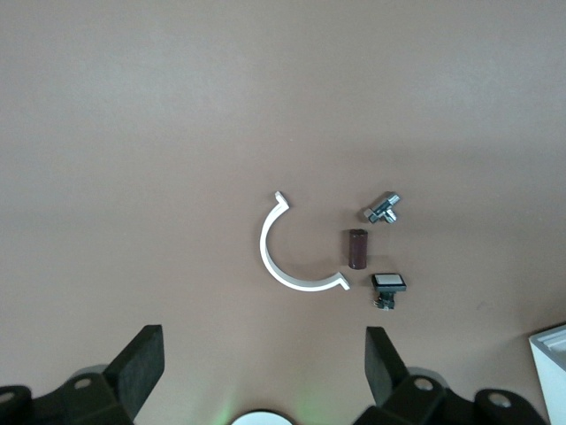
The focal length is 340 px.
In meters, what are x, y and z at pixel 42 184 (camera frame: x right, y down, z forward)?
(-0.395, -0.051, 0.551)

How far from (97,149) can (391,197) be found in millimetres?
465

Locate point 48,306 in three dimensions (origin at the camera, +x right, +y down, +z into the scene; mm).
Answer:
(-430, 164, 615)

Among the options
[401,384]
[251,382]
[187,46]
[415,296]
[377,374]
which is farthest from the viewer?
[251,382]

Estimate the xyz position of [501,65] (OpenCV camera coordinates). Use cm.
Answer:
(31.3, -21.9, 49.2)

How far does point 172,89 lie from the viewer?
0.508m

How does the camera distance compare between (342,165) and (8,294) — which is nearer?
(342,165)

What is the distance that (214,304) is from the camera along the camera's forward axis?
1.998ft

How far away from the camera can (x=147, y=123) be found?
522 millimetres

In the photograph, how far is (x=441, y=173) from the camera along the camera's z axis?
53.9 centimetres

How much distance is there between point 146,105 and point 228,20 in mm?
173

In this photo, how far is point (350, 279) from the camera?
59.2cm

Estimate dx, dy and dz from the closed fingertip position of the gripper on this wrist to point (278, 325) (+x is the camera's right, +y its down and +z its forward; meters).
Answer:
(-0.004, 0.135, 0.456)

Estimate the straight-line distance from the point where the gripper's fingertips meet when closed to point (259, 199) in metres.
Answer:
0.401

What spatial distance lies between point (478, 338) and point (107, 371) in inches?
26.78

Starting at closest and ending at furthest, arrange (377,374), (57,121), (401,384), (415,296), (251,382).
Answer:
1. (401,384)
2. (377,374)
3. (57,121)
4. (415,296)
5. (251,382)

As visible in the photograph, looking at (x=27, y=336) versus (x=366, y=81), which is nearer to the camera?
(x=366, y=81)

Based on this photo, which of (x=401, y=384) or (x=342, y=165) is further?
(x=342, y=165)

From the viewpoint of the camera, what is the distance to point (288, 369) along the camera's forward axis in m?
0.647

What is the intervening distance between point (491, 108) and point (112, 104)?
57.0 centimetres

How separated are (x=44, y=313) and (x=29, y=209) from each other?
19.8 centimetres

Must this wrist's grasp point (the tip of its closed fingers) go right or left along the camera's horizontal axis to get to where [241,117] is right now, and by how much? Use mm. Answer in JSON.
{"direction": "left", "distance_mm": 56}

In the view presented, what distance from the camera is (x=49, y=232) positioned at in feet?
1.884

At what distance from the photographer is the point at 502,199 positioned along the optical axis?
550 millimetres

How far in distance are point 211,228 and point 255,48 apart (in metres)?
0.285

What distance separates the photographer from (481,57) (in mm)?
490

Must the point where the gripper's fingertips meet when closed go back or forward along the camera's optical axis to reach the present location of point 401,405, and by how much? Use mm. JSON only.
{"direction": "back", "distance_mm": 67}
